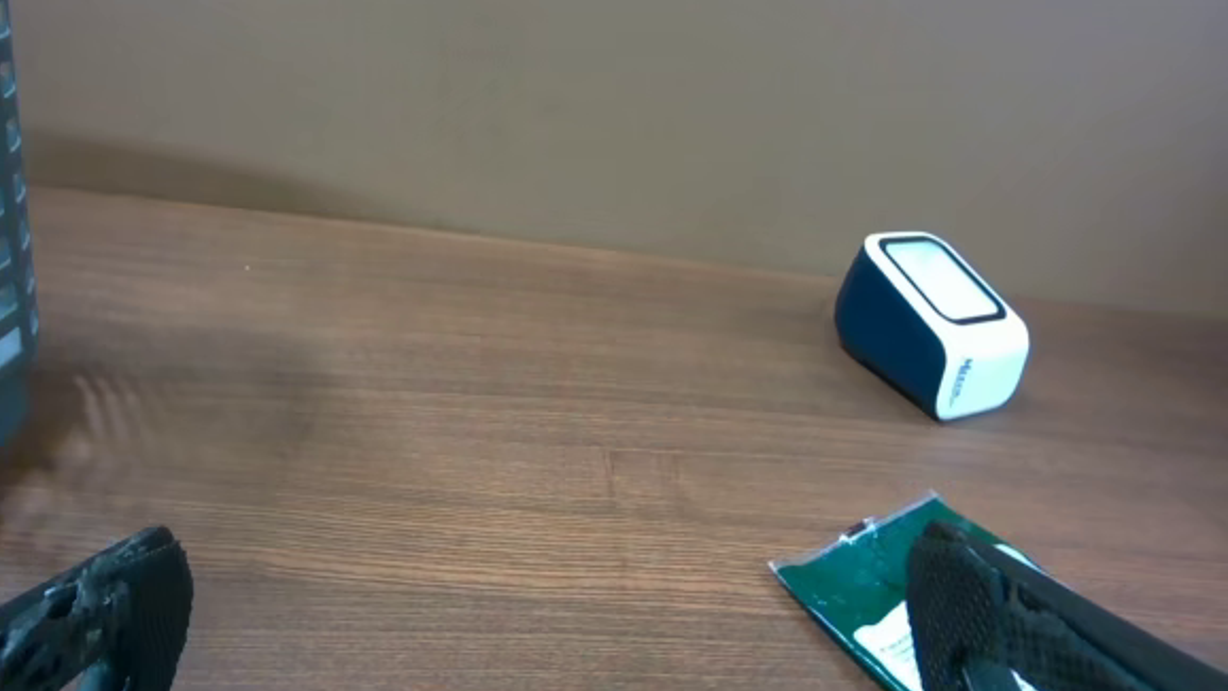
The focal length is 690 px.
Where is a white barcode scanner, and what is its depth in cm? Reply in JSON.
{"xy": [933, 330], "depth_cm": 45.0}
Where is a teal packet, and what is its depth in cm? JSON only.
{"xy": [848, 583], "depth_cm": 32.8}
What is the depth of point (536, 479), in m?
0.36
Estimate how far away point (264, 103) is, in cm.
57.0
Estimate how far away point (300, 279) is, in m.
0.51
